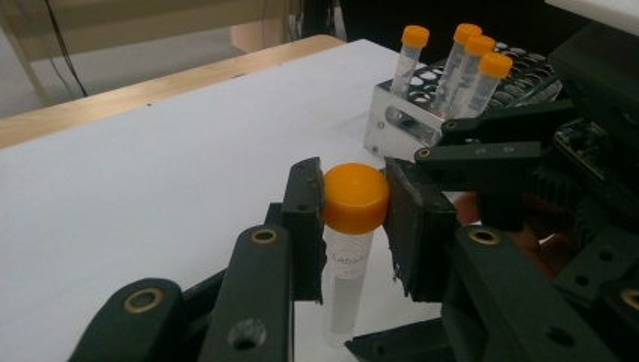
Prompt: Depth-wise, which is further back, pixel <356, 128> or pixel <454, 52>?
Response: pixel <356, 128>

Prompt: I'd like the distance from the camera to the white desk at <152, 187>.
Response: 29.3 cm

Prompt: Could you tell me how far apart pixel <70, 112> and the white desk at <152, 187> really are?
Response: 21.4 cm

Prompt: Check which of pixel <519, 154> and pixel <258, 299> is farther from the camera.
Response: pixel <519, 154>

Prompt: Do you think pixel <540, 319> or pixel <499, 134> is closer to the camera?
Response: pixel <540, 319>

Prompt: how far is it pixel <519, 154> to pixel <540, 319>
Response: 9.6 cm

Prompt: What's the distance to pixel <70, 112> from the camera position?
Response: 40.2 cm

